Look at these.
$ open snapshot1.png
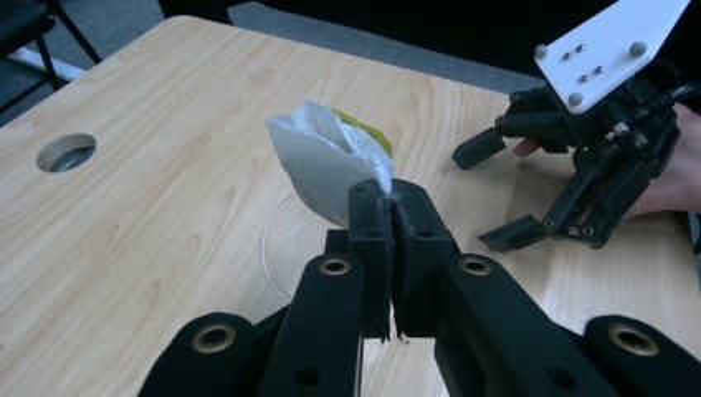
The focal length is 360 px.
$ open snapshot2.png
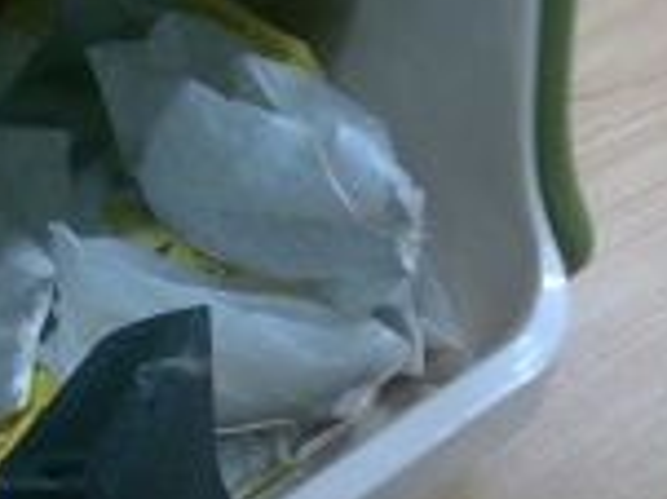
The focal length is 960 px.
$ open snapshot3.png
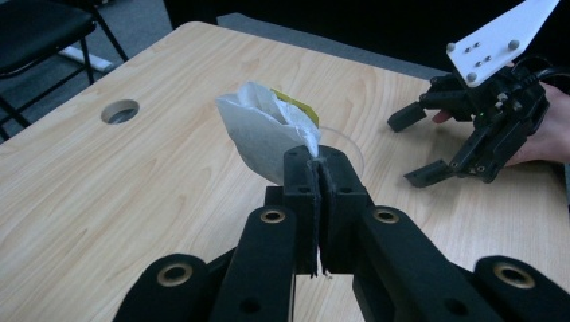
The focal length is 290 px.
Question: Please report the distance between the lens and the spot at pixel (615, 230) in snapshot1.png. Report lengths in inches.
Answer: 10.9 in

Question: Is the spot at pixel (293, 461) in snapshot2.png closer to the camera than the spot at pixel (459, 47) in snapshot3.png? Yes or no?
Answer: Yes

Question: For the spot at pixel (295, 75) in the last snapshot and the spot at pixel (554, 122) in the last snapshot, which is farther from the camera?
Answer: The spot at pixel (295, 75) in the last snapshot

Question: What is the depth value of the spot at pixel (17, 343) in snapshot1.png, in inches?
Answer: 8.9 in

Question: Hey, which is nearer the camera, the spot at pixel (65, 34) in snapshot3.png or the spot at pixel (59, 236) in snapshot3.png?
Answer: The spot at pixel (59, 236) in snapshot3.png

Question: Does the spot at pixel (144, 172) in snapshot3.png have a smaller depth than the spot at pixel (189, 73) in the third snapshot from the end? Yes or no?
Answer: Yes

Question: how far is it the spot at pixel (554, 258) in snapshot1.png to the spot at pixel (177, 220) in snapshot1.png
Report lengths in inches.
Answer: 11.4 in

